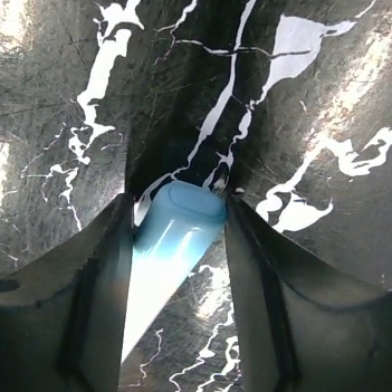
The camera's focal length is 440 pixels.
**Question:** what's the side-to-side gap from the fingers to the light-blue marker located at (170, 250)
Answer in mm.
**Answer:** left: 3 mm

